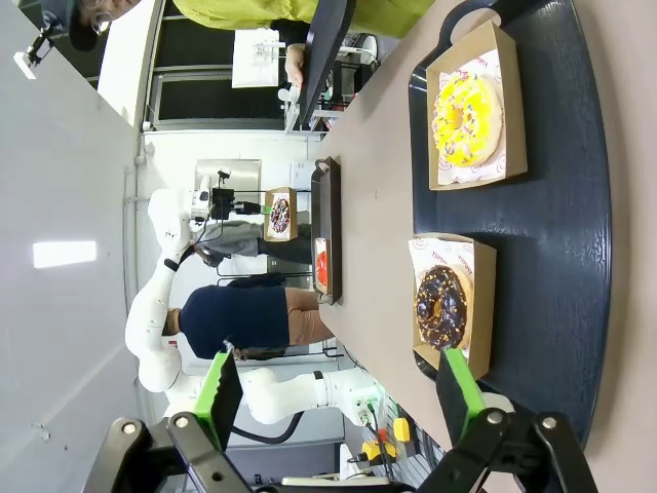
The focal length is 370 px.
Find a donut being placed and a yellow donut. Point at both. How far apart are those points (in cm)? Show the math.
Donut being placed: pixel (279, 218), depth ~ 102.7 cm
Yellow donut: pixel (468, 112), depth ~ 30.7 cm
Offset across the image ~ 26.7 cm
Depth offset = 102.7 - 30.7 = 72.0 cm
Distance = sqrt(offset across the image**2 + depth offset**2) = sqrt(26.7**2 + 72.0**2) = 76.8 cm
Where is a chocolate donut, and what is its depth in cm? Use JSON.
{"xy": [441, 300], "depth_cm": 37.9}
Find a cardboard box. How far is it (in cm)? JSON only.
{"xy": [487, 38], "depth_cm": 28.2}
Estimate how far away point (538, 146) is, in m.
0.27
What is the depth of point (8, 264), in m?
1.60
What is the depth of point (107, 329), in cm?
306.7
